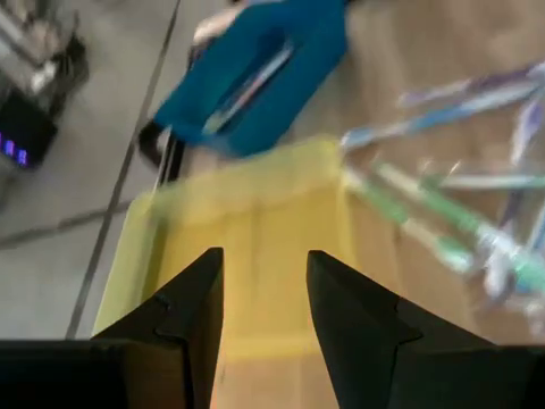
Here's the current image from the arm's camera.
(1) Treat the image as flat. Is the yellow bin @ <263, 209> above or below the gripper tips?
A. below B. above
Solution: B
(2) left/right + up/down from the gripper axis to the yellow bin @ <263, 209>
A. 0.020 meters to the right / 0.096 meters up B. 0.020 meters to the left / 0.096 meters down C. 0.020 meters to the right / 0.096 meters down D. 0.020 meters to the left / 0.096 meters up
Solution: C
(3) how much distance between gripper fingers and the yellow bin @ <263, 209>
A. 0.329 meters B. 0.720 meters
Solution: A
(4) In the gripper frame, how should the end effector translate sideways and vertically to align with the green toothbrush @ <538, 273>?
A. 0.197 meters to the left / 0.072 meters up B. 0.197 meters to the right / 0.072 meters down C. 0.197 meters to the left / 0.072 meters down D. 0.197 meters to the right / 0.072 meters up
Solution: B
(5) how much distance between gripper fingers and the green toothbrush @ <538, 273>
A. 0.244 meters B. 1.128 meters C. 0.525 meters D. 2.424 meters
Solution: A
